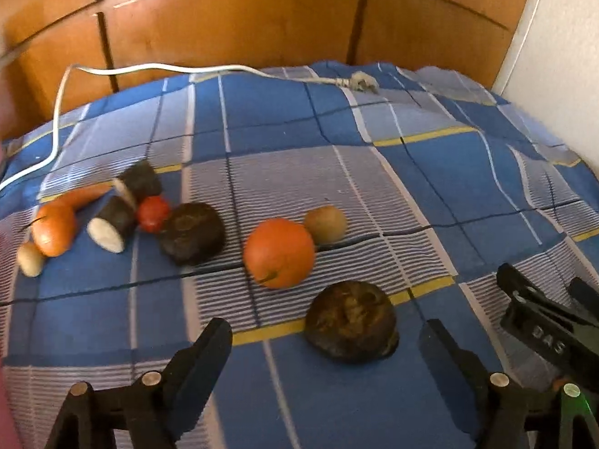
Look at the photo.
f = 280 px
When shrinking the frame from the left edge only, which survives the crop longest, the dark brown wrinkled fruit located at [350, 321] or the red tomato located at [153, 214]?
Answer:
the dark brown wrinkled fruit
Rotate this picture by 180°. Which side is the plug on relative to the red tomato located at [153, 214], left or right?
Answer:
left
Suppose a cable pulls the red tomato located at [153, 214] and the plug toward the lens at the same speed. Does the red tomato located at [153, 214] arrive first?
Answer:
yes
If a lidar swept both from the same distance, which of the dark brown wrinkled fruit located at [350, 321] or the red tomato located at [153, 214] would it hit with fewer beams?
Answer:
the red tomato
